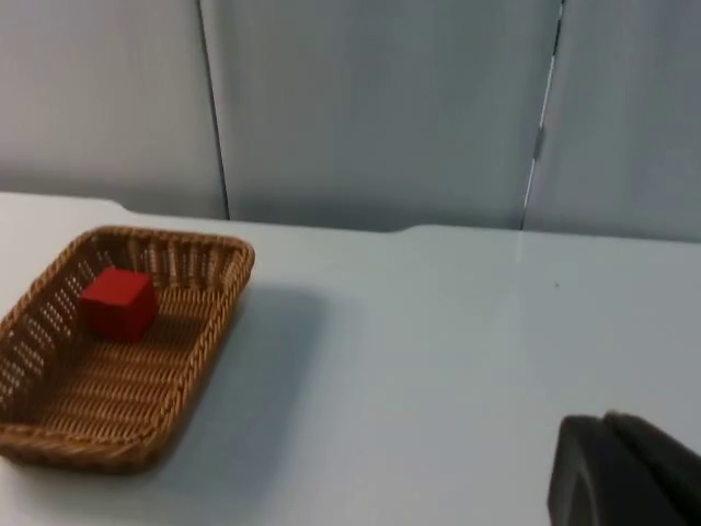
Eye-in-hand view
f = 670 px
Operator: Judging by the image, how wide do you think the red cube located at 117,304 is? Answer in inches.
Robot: 2.9
